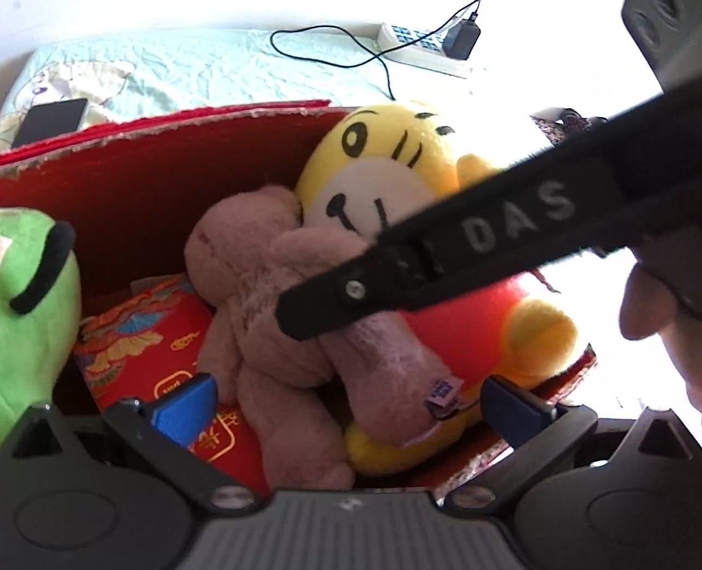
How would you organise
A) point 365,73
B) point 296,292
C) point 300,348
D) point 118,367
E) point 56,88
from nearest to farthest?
point 296,292, point 300,348, point 118,367, point 56,88, point 365,73

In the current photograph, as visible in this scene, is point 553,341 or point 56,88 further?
point 56,88

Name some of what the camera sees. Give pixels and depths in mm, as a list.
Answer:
- red cardboard box [121, 148]: 160 mm
- yellow tiger plush [386, 159]: 177 mm
- red patterned packet [149, 347]: 190 mm
- green plush [6, 319]: 109 mm
- brownish-pink teddy bear [254, 252]: 180 mm
- black phone [49, 119]: 296 mm

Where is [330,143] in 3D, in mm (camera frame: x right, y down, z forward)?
(-10, -71, 197)

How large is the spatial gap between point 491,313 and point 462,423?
1.76 inches

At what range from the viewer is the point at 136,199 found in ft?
0.619

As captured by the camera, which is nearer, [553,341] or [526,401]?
[526,401]

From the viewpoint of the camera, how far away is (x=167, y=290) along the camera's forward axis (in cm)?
21.0

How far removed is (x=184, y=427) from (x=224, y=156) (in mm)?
142

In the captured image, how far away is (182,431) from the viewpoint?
0.109 metres

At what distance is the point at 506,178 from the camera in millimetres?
61

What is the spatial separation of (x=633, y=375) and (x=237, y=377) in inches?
15.36

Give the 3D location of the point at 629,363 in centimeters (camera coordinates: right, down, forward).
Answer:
(29.5, 8.4, 35.6)

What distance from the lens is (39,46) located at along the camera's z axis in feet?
1.218

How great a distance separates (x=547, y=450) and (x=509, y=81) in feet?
3.020

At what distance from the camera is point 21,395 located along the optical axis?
105 millimetres

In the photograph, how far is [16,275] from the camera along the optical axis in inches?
4.53

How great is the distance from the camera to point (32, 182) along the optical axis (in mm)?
142
